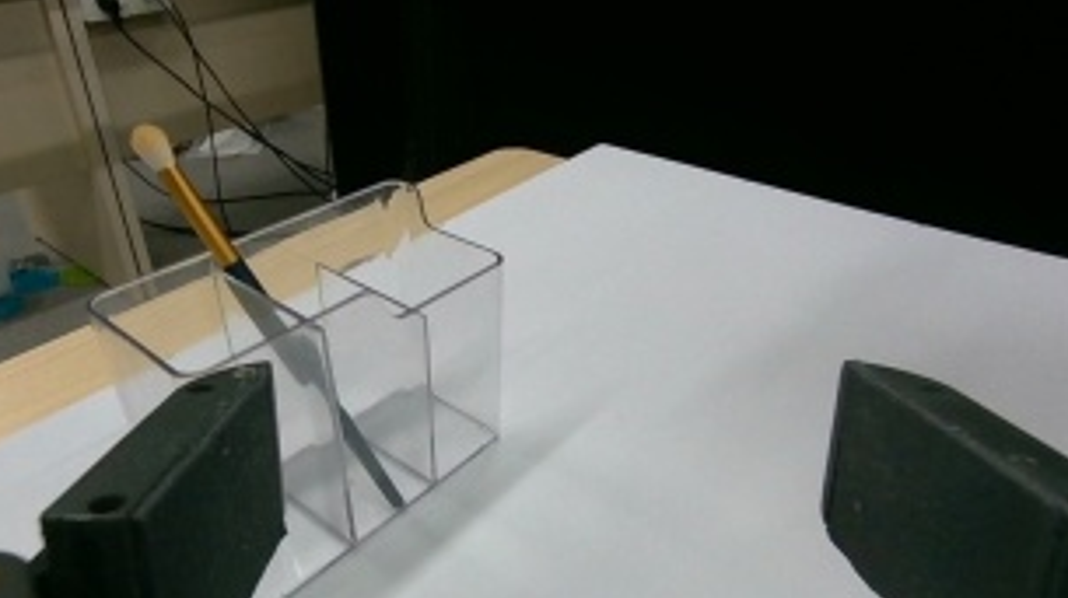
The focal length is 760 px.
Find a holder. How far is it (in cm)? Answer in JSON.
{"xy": [376, 309], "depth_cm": 23.6}
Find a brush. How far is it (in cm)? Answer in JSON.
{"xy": [239, 274], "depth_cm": 25.1}
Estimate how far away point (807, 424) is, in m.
0.339
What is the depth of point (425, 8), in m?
1.320
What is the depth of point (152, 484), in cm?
6.4
